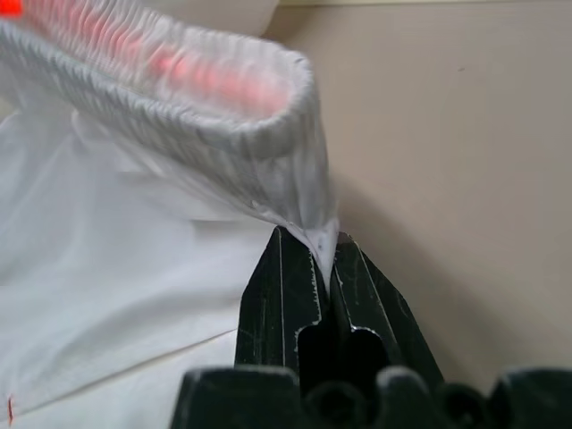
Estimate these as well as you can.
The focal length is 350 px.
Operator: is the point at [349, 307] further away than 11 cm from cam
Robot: Nope.
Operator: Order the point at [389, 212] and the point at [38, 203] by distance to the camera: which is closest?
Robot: The point at [389, 212] is closer.
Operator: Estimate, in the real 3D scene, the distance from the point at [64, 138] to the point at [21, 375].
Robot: About 13.9 cm apart.
